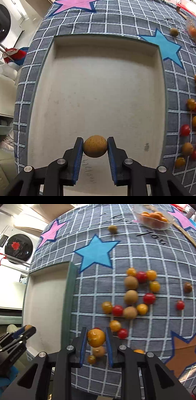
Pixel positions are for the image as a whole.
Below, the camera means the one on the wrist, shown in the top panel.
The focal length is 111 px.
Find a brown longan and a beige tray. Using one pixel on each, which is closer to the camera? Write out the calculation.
Brown longan: pixel (95, 146), depth ~ 10.4 cm
Beige tray: pixel (97, 89), depth ~ 18.1 cm
Compare the depths: 10.4 < 18.1
Answer: brown longan
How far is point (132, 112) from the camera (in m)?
0.173
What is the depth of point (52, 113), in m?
0.179
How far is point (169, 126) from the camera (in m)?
0.169
